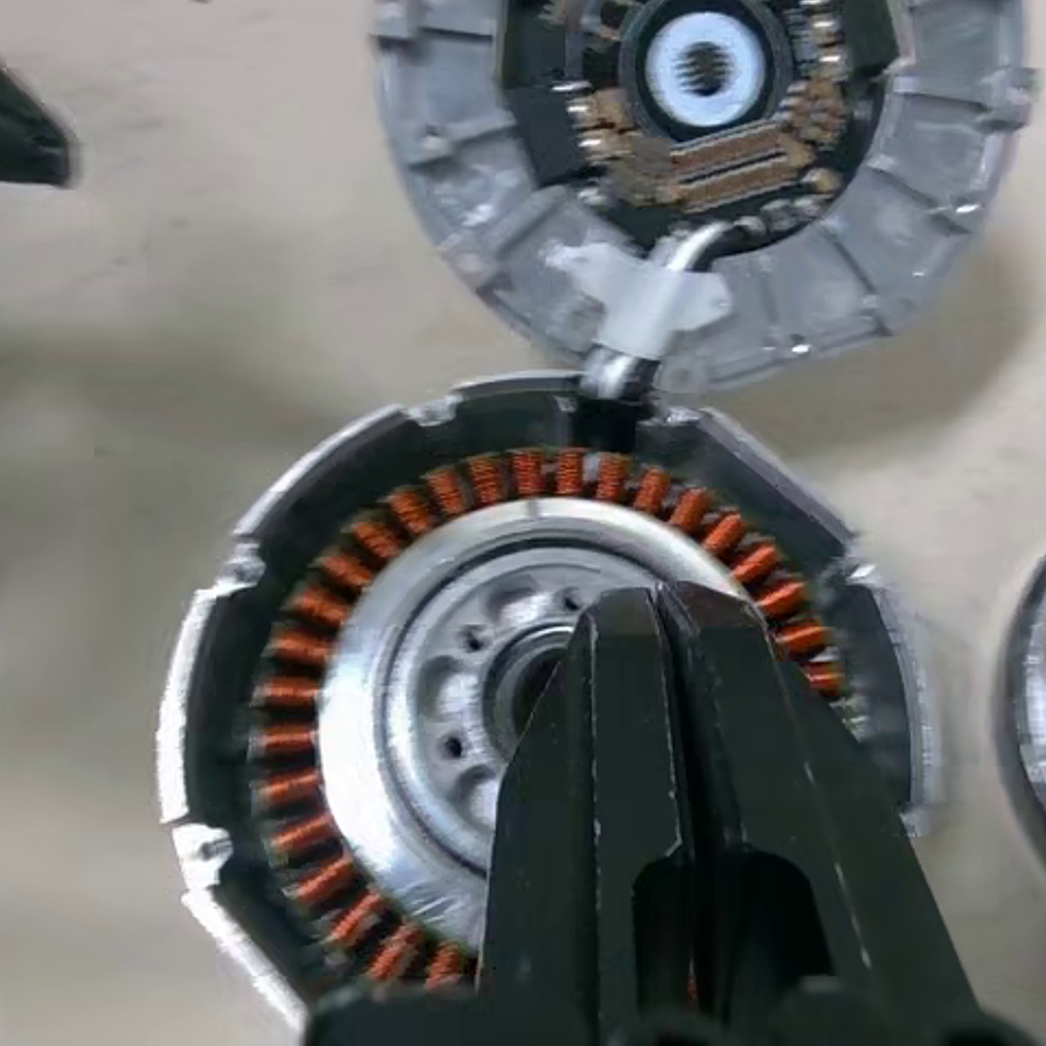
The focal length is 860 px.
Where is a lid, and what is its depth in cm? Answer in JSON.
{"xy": [568, 134], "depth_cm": 12.3}
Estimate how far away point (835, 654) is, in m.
0.119
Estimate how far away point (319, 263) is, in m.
0.167
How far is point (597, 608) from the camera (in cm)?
9.3
